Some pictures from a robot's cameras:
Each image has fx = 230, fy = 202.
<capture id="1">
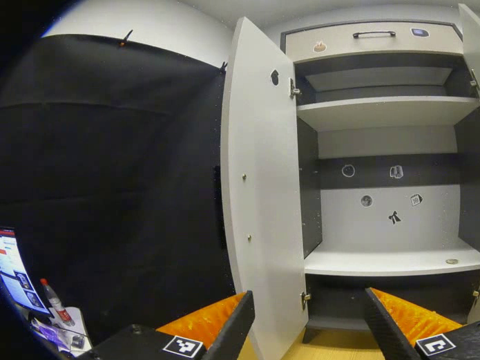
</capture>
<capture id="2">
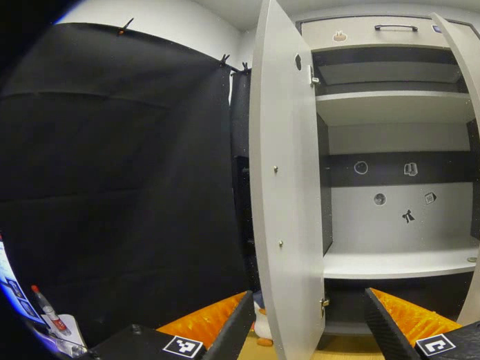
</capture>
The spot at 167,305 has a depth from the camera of 82.0 cm.
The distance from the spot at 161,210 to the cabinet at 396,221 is 87.7 cm.
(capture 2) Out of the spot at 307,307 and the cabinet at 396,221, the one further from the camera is the cabinet at 396,221.
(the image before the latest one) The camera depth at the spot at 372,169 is 59.8 cm.
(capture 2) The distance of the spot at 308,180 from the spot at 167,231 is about 73.3 cm.
